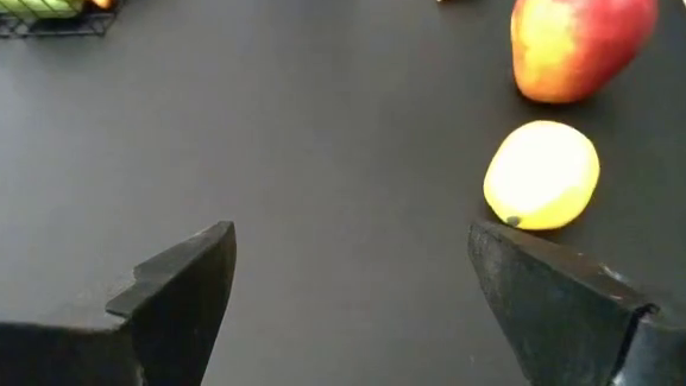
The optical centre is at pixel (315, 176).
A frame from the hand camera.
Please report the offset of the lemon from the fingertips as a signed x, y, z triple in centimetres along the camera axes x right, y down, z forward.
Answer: (11.0, -2.1, 9.2)
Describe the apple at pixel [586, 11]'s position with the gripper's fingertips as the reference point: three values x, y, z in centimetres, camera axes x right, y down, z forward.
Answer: (14.3, -11.2, 10.6)
